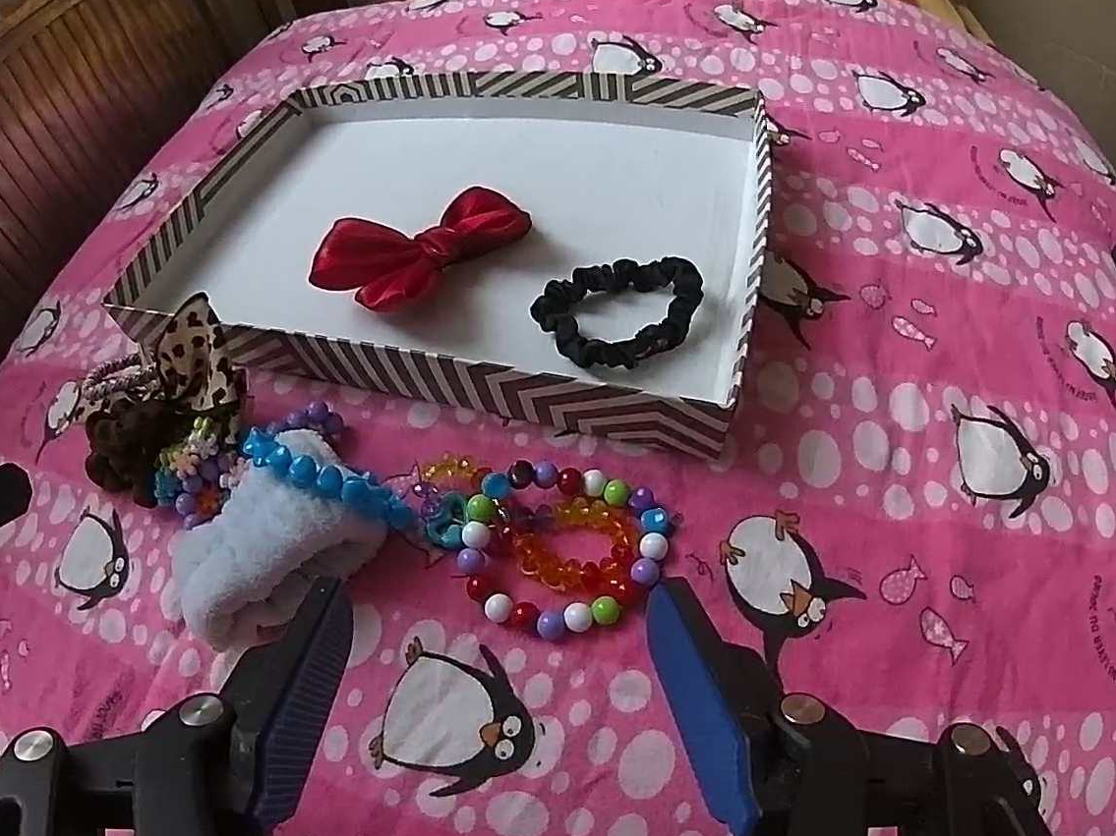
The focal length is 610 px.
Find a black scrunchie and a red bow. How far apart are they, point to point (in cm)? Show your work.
Black scrunchie: pixel (553, 309), depth ≈ 25.5 cm
Red bow: pixel (394, 269), depth ≈ 26.9 cm
Gap across the image ≈ 7.4 cm
Depth gap = 26.9 - 25.5 = 1.4 cm
Total distance = sqrt(gap across the image^2 + depth gap^2) = sqrt(7.4^2 + 1.4^2) = 7.5 cm
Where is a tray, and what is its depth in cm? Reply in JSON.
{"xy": [623, 167], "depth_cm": 31.4}
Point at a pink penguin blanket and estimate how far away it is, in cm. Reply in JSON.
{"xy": [952, 513], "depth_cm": 18.2}
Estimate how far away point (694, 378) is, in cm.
23.3
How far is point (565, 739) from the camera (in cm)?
17.5
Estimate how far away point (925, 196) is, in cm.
26.8
